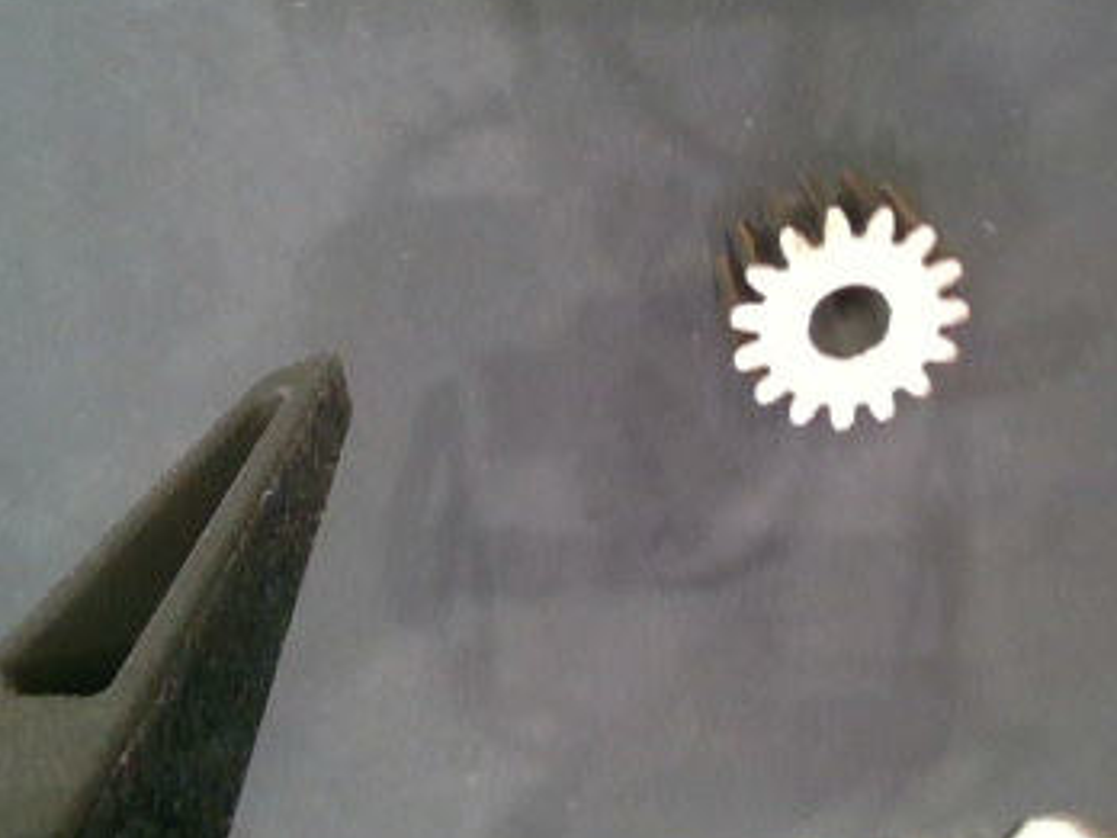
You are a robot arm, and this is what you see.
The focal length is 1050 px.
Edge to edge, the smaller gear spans 1.6 in.
